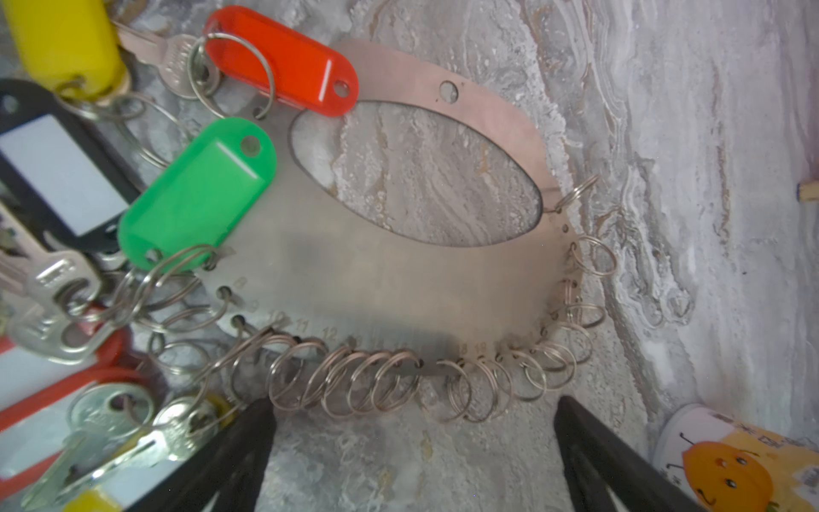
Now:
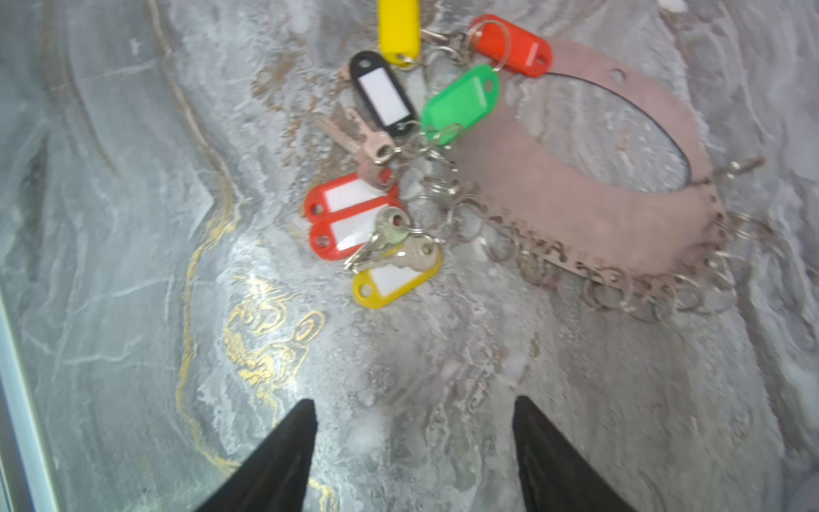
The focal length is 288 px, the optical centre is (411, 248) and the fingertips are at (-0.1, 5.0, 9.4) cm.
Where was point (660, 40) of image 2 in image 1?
[506, 13]
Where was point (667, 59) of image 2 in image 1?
[516, 39]
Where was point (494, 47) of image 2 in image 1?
[249, 72]
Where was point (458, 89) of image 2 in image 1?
[192, 165]
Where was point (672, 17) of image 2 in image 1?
out of view
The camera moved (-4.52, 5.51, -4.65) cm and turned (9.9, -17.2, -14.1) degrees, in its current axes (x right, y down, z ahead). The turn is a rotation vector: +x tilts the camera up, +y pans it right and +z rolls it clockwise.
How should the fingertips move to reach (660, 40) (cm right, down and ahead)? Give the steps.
Match in image 1: (506, 13)
Lens distortion: small
With the camera's turn undone = (506, 13) rotated by (-9.9, 17.2, 14.1) degrees = (652, 94)
Disparity in y = 94 − 40 = 54 px
Pixels from centre = 94 − 248 = -154 px
Depth = (focal length × move down − pixels from centre × move ahead) ÷ disparity = (288 × 5.51 − (-154) × (-4.65)) ÷ 54 = (1586.88 − 716.1) ÷ 54 = 870.78 ÷ 54 = 16.1 cm
Right of the camera ≈ 13.9 cm
Down from the camera ≈ -10.9 cm
From the fingertips = (right, down, depth) − fingertips = (13.9, -10.9, 16.1) − (-0.1, 5.0, 9.4) = (14.0, -15.9, 6.7) cm
If I closed now, would that point be between the fingertips? no
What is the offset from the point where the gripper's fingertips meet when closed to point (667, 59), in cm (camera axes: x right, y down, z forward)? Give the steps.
Match in image 1: (516, 39)
Lens distortion: small
With the camera's turn undone = (516, 39) rotated by (-9.9, 17.2, 14.1) degrees = (661, 119)
Disparity in y = 119 − 59 = 60 px
Pixels from centre = 119 − 248 = -129 px
Depth = (focal length × move down − pixels from centre × move ahead) ÷ disparity = (288 × 5.51 − (-129) × (-4.65)) ÷ 60 = (1586.88 − 599.85) ÷ 60 = 987.03 ÷ 60 = 16.5 cm
Right of the camera ≈ 14.7 cm
Down from the camera ≈ -10.2 cm
From the fingertips = (right, down, depth) − fingertips = (14.7, -10.2, 16.5) − (-0.1, 5.0, 9.4) = (14.8, -15.2, 7.1) cm
If I closed now, would that point be between the fingertips? no
